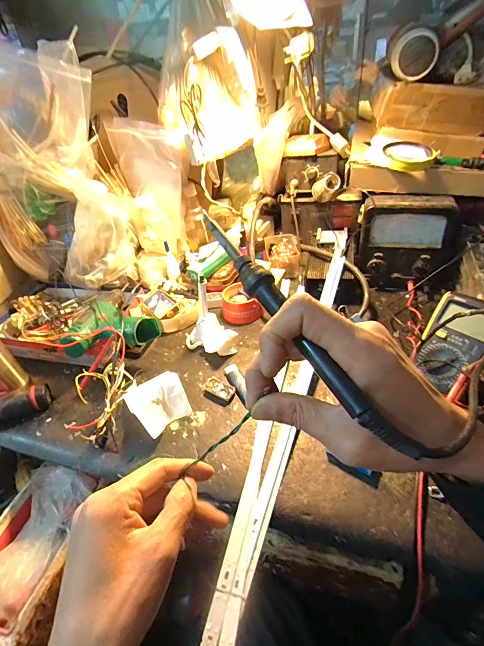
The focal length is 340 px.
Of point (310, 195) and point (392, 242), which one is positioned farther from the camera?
point (310, 195)

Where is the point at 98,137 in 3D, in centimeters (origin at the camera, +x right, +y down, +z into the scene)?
(-31.7, -40.9, 74.1)

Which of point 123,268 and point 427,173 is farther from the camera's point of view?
point 123,268

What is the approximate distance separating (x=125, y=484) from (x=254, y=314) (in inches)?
18.44

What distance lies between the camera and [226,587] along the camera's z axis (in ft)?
1.158

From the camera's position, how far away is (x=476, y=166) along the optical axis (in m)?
0.602

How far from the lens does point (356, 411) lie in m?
0.181

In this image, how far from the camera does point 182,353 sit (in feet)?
2.065

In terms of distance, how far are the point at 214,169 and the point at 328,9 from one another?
30.66 inches

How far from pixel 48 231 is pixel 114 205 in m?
0.204

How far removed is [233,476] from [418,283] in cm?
52.7

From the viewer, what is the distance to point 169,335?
0.680m

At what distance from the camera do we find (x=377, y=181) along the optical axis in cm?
64.0

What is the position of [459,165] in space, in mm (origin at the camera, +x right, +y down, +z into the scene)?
(393, -283, 605)

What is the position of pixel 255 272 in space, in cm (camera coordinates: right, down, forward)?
(0.9, -3.3, 22.3)

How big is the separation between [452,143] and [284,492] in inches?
27.97

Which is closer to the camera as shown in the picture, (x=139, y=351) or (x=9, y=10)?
(x=139, y=351)

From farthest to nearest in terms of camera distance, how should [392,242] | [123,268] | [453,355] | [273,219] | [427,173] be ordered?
[273,219]
[123,268]
[392,242]
[427,173]
[453,355]

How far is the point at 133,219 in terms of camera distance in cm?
75.4

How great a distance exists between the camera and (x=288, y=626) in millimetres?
456

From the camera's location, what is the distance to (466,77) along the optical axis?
619mm

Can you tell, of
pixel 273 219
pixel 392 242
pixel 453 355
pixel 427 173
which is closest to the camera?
pixel 453 355

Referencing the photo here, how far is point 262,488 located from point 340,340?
1.008 feet
